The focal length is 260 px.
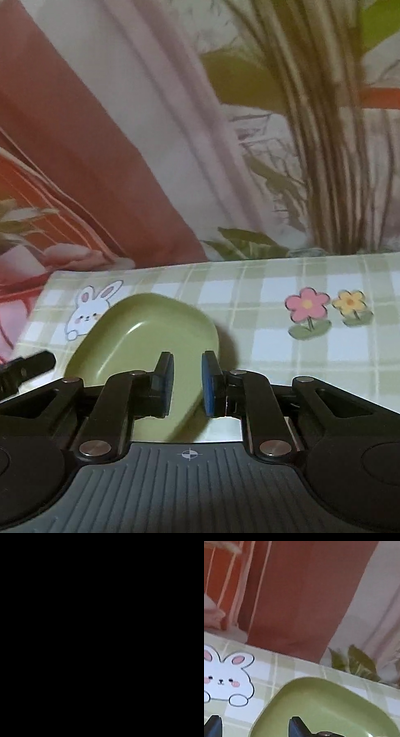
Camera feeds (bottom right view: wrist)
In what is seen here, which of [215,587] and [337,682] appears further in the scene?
[337,682]

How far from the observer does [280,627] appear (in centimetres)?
36.5

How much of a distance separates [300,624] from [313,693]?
4.60 inches

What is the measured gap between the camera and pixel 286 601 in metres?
0.336

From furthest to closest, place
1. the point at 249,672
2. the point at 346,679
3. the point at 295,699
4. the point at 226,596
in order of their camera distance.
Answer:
the point at 346,679, the point at 226,596, the point at 249,672, the point at 295,699

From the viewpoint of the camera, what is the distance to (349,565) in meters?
0.298

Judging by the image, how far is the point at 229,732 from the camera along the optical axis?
8.99 inches

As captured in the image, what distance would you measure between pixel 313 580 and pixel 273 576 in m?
0.048

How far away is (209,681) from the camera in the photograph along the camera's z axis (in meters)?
0.268

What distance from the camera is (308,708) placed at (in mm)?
268

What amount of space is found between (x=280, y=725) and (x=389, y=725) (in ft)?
0.398

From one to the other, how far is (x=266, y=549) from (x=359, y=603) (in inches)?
5.31

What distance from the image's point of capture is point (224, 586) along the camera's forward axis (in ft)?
1.039

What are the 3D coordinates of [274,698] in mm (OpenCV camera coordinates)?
(-24, 54, 236)

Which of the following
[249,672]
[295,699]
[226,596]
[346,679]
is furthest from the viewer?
[346,679]

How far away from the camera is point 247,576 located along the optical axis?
308 millimetres

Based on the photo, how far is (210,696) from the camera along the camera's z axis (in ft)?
0.830

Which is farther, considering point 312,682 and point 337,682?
point 337,682

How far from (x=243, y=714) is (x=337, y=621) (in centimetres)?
17.9

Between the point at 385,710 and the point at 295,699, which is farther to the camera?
the point at 385,710

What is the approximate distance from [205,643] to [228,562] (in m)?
0.107

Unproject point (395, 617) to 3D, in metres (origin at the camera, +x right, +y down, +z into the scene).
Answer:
(0.129, -0.030, 0.347)

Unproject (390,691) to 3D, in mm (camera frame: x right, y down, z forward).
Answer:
(134, 75, 373)
